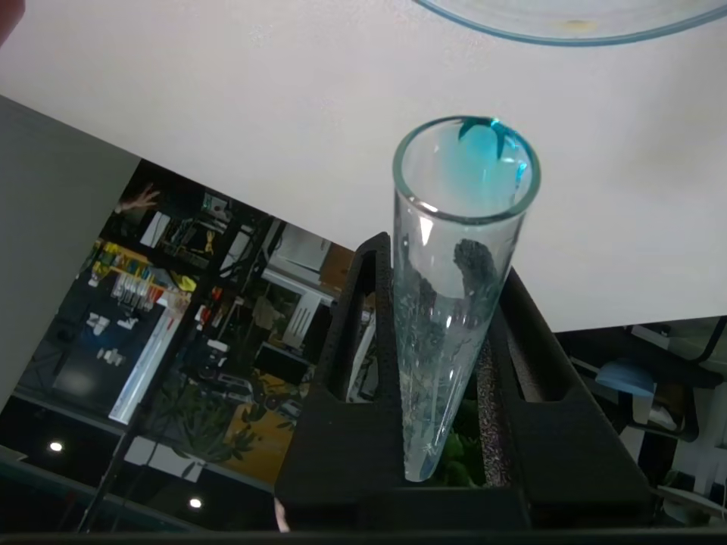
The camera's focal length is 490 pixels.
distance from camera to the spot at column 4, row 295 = 67 centimeters.
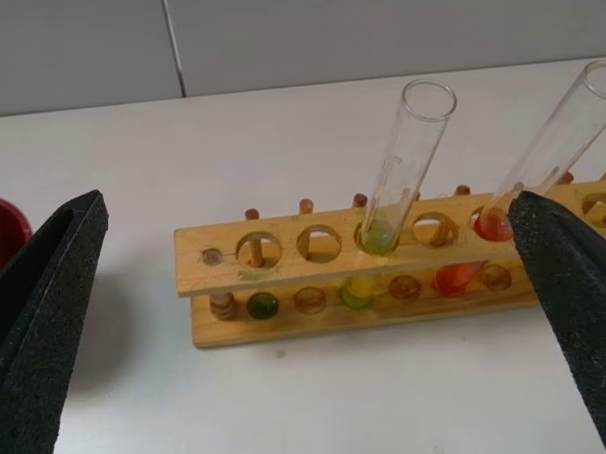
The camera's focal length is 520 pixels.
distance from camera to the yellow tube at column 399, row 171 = 20 centimeters.
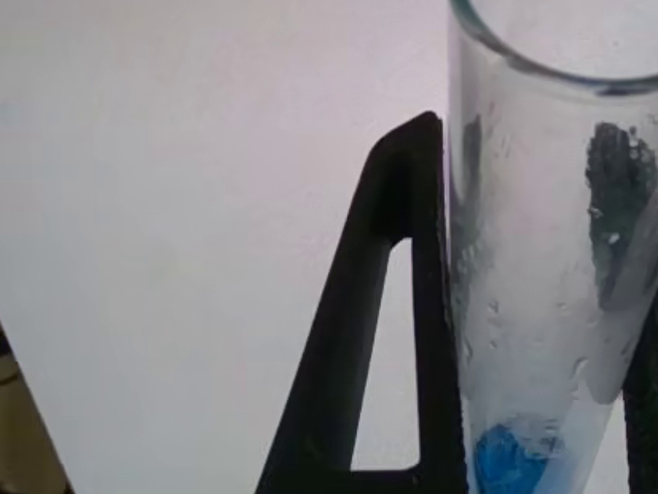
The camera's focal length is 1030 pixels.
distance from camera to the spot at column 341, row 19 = 30 centimeters.
